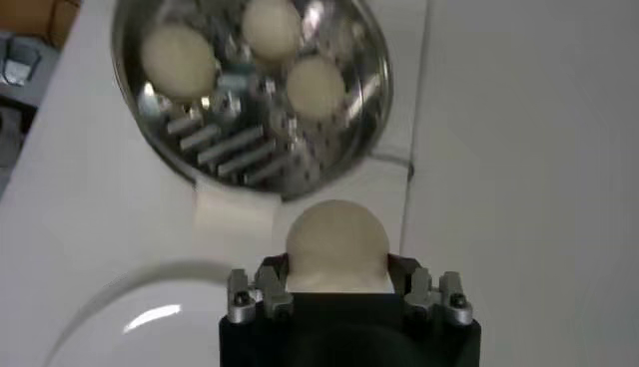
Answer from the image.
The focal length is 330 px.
the steamer at (368, 96) z distance from camera	39.3 cm.
the surface at (595, 144) depth	82.7 cm.
front-most of the surface at (37, 279), the surface at (21, 117)	The surface at (37, 279).
farther one between the surface at (557, 120) and the surface at (137, 220)	The surface at (557, 120).
depth at the surface at (261, 41)	40.6 cm.
measured depth of the surface at (26, 53)	90.0 cm.
